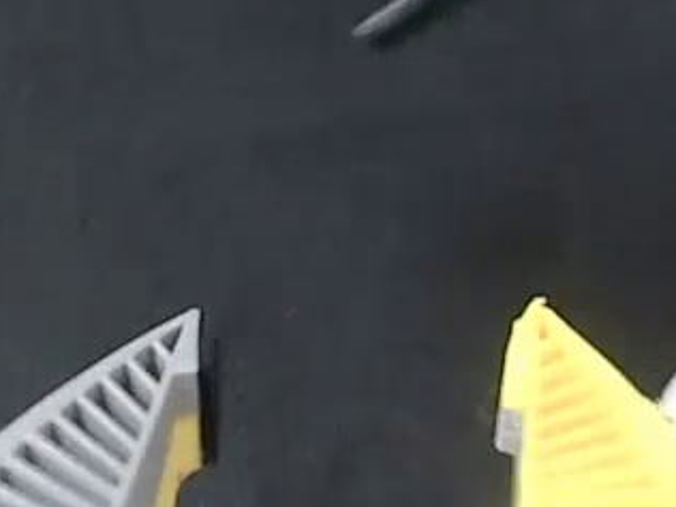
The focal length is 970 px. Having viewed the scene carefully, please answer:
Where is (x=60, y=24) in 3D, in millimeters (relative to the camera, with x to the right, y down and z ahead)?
(-63, -52, 214)

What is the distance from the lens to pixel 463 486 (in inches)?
7.47

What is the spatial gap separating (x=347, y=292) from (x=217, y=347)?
1.15 inches

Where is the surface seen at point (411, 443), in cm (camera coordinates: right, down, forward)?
(1.4, 3.6, 19.2)

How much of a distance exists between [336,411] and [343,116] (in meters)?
0.060

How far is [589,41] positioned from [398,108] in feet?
0.130

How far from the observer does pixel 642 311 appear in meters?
0.190

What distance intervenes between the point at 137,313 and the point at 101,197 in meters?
0.027

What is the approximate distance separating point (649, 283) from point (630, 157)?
2.5 cm

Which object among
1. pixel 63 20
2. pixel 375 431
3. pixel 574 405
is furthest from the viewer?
pixel 63 20

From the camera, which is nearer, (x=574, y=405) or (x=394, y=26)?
(x=574, y=405)

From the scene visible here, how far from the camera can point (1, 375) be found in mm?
206

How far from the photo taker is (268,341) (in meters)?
0.198

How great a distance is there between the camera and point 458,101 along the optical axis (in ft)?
0.654

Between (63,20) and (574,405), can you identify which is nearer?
(574,405)

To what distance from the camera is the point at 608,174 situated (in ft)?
0.635

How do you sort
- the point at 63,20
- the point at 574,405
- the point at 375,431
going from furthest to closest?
the point at 63,20 > the point at 375,431 > the point at 574,405

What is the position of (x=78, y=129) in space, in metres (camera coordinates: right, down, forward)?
(-0.057, -0.027, 0.210)

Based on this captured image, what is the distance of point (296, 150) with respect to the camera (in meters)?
0.203

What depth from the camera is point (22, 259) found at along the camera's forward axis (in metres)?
0.208

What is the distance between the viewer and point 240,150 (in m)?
0.204

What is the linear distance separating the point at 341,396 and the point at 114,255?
57 millimetres

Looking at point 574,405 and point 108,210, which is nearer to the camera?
point 574,405
